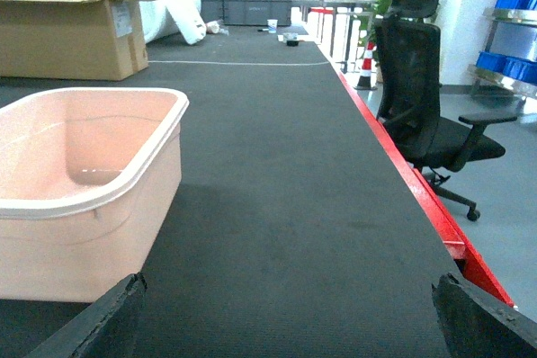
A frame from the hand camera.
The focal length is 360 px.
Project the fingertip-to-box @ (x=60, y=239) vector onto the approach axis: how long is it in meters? 0.168
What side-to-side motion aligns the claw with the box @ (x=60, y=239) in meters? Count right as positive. -0.176
